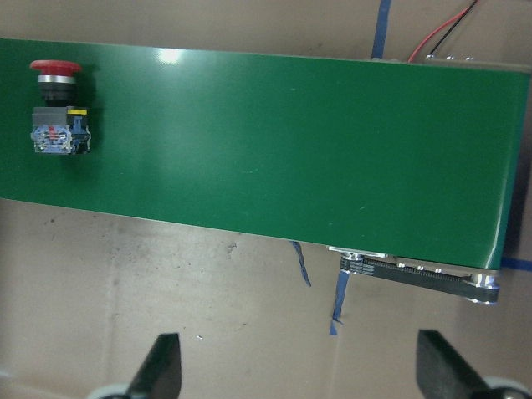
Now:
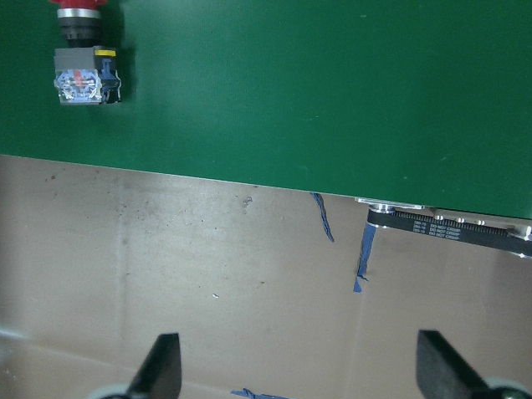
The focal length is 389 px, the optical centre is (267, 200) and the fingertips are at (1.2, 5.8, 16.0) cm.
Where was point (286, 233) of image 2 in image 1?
[267, 277]
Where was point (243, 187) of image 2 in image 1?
[228, 234]
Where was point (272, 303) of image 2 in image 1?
[252, 344]
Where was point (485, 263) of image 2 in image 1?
[448, 309]
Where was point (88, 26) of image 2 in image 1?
[63, 89]
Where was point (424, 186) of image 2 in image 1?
[390, 236]
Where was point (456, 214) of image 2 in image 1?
[416, 262]
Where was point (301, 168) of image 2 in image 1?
[282, 218]
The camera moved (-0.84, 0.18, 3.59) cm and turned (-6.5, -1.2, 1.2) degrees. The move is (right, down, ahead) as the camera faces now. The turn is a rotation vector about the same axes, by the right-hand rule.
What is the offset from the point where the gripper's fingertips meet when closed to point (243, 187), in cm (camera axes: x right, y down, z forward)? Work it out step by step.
Same point in image 1: (228, 234)
Lens distortion: small
With the camera's turn undone = (228, 234) rotated by (6.5, 1.2, -1.2) degrees = (237, 190)
Parallax in x = 237 − 243 = -6 px, too small to triangulate
Depth ≈ 37.5 cm
Right of the camera = (x − centre x) × depth ÷ focal length = (243 − 267) × 37.5 ÷ 389 = -2.3 cm
Down from the camera = (y − centre y) × depth ÷ focal length = (187 − 200) × 37.5 ÷ 389 = -1.3 cm
Offset = (right, down, depth) − fingertips = (-2.3, -1.3, 37.5) − (1.2, 5.8, 16.0) = (-3.5, -7.1, 21.5) cm
Between the fingers? no
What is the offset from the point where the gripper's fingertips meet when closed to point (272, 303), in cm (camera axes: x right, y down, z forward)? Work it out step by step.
Same point in image 1: (252, 344)
Lens distortion: small
With the camera's turn undone = (252, 344) rotated by (6.5, 1.2, -1.2) degrees = (263, 296)
Parallax in x = 263 − 272 = -9 px, too small to triangulate
Depth ≈ 39.3 cm
Right of the camera = (x − centre x) × depth ÷ focal length = (272 − 267) × 39.3 ÷ 389 = 0.5 cm
Down from the camera = (y − centre y) × depth ÷ focal length = (303 − 200) × 39.3 ÷ 389 = 10.4 cm
Offset = (right, down, depth) − fingertips = (0.5, 10.4, 39.3) − (1.2, 5.8, 16.0) = (-0.7, 4.6, 23.3) cm
Between the fingers? no
